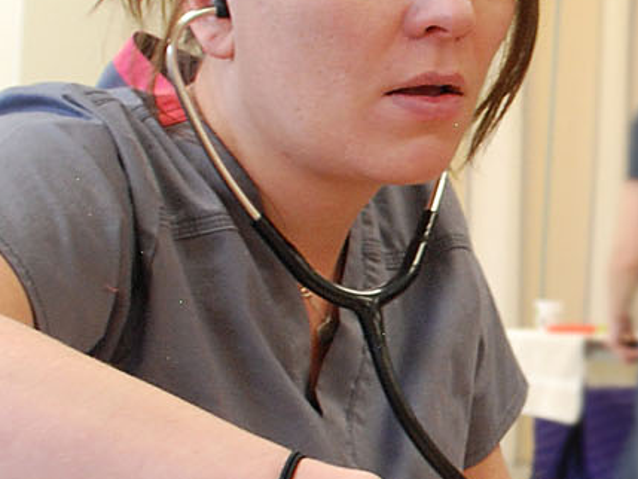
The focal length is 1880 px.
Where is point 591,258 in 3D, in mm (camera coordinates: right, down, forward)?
(779, 53, 5334)

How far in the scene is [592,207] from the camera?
534 centimetres

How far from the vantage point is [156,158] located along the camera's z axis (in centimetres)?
108

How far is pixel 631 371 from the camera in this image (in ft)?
12.9

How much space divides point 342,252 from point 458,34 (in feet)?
0.59

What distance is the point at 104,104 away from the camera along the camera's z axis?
1083mm

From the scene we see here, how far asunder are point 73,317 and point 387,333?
254 millimetres

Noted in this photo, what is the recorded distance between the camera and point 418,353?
3.93 feet

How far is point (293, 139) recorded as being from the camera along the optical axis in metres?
1.09

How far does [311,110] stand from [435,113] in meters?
0.07

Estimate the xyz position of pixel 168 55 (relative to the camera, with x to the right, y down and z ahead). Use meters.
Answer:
(-0.09, -0.11, 1.15)

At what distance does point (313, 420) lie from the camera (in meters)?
1.09

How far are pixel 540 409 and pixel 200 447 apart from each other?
289 cm

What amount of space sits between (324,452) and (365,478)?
25 cm

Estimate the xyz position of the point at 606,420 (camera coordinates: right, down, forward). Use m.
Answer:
(0.58, 0.37, 3.75)

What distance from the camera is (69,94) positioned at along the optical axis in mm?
1080

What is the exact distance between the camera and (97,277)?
1.00 m
